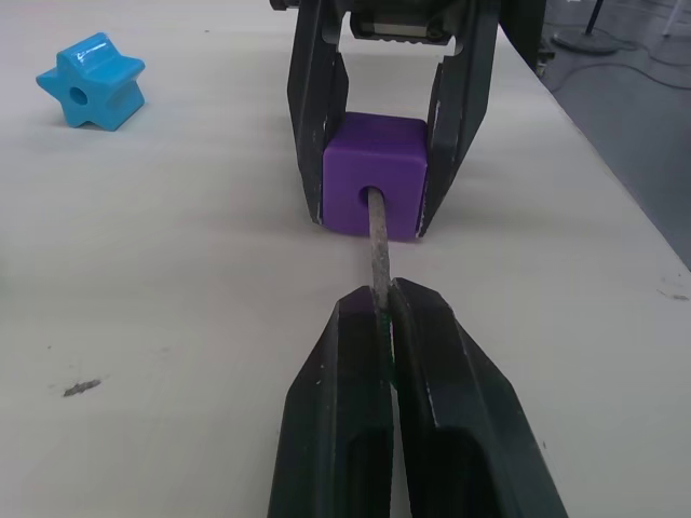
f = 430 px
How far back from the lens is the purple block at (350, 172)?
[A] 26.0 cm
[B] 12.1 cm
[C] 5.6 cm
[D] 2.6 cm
B
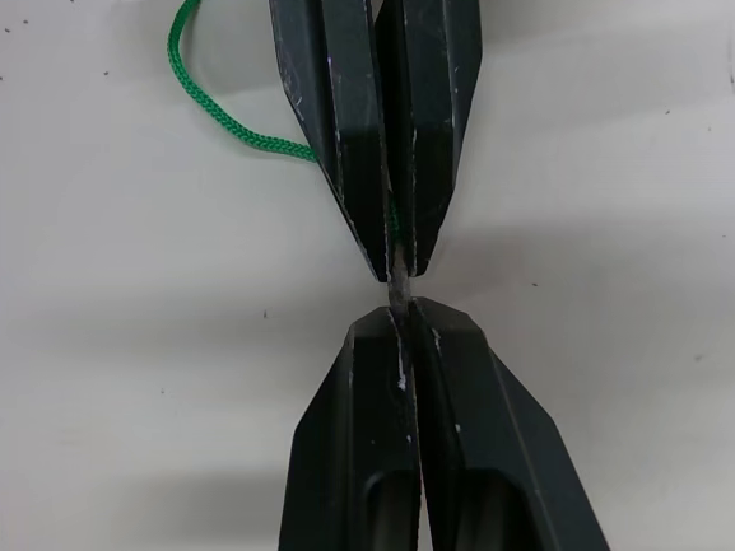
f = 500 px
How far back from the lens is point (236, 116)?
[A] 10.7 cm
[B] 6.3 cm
A
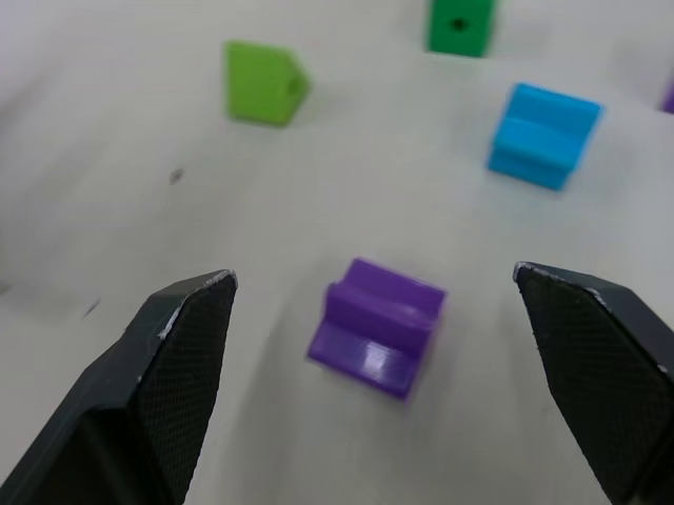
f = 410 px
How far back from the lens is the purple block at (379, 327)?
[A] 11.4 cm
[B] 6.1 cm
A
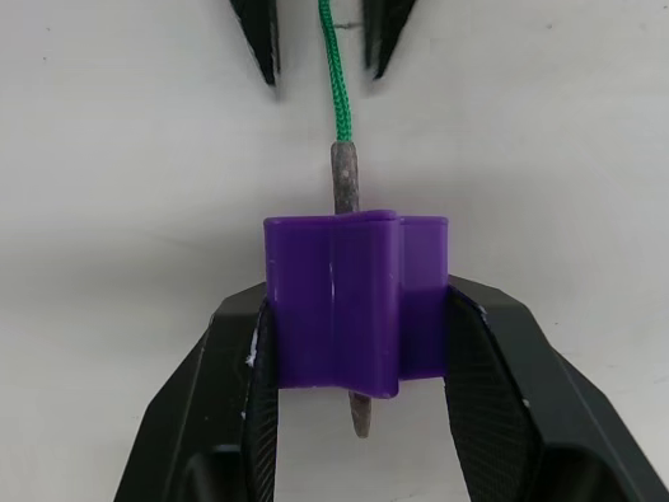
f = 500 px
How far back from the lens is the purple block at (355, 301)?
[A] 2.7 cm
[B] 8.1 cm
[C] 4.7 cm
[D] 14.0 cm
B
